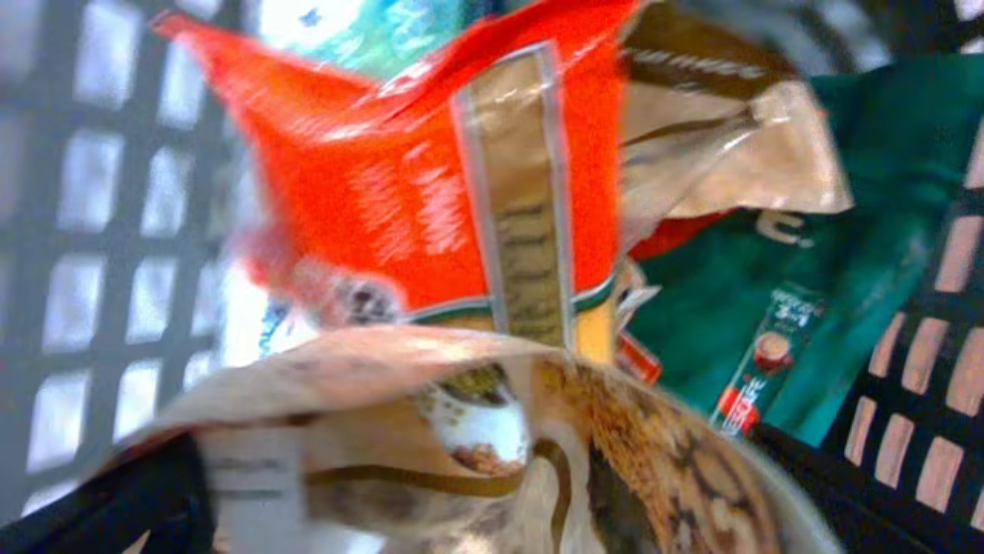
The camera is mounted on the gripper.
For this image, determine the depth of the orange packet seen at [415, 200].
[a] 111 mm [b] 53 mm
a
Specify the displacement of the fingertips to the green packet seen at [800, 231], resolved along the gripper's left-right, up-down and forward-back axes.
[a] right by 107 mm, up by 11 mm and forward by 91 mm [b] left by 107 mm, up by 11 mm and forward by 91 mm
a
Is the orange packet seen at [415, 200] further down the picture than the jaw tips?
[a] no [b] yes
a
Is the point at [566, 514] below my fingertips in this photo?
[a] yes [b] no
a
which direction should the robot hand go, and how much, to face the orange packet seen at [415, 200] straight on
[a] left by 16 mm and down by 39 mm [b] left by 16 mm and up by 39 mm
b
